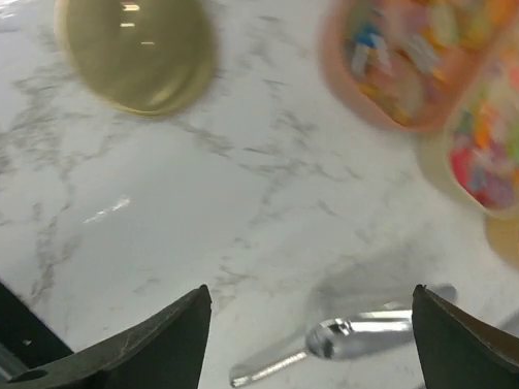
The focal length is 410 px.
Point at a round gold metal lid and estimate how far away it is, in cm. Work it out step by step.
Position in the image: (142, 54)
Edge pixels: (69, 57), (214, 57)
Size in the image = 214 − 69 = 145 px
Physical size ≈ 7.9 cm
Distance = focal length × physical size / size in the image = 410 × 7.9 / 145 = 22.3 cm
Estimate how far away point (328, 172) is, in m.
0.297
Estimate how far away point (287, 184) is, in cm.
29.0
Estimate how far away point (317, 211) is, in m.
0.303
